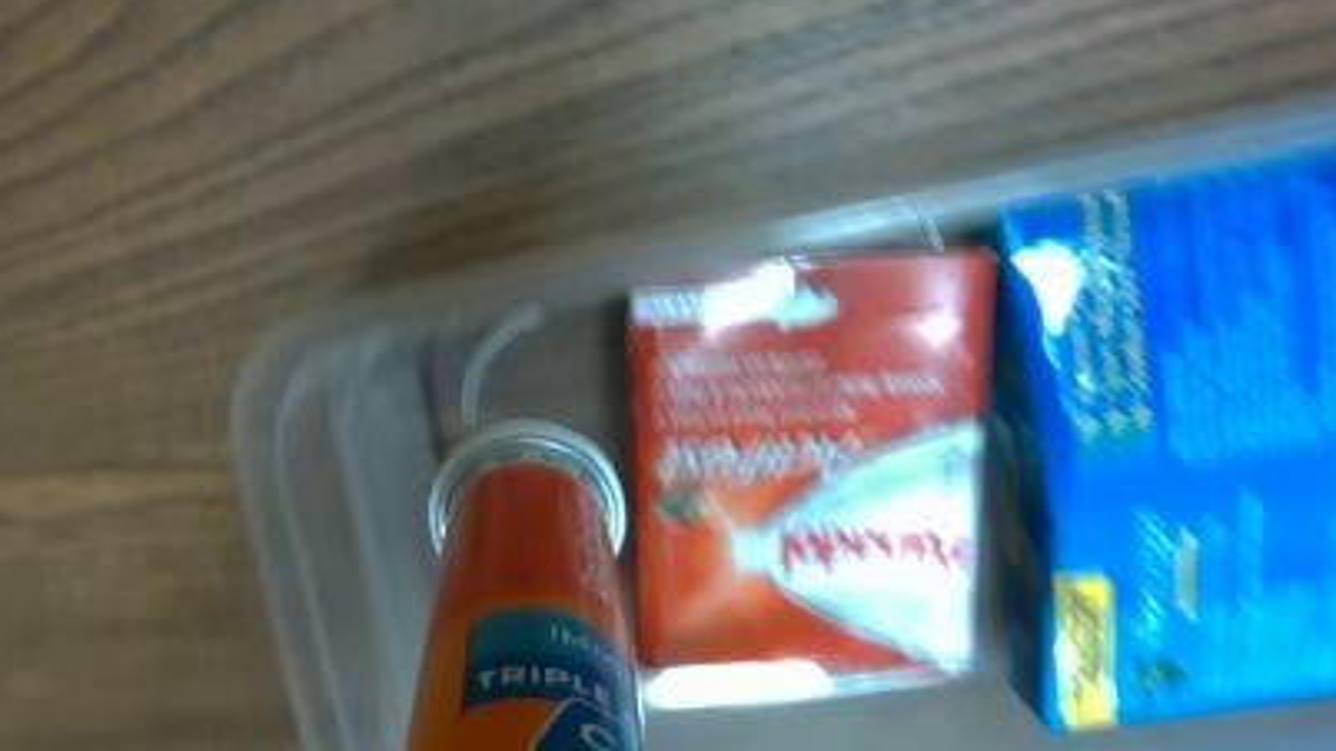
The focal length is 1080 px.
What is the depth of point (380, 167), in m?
0.245
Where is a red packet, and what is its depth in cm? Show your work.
Pixel: (809, 360)
Endpoints: (814, 257), (814, 659)
Apparent size = 659 - 257 = 402 px
Actual size ≈ 8.4 cm
Distance from the camera = focal length * actual size / apparent size = 1080 * 8.4 / 402 = 22.6 cm
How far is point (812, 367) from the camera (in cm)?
21.5
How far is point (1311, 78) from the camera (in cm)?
22.1
